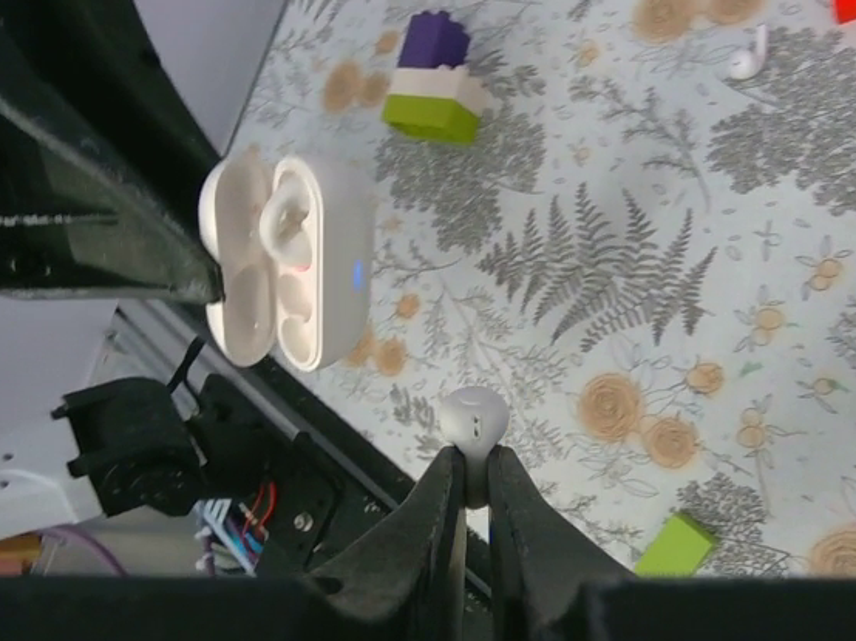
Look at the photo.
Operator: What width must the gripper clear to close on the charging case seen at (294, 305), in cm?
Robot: 4.4 cm
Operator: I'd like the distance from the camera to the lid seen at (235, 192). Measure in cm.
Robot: 18.3 cm
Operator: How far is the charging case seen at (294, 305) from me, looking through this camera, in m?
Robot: 0.201 m
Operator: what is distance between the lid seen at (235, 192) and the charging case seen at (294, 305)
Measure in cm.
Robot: 3.6 cm
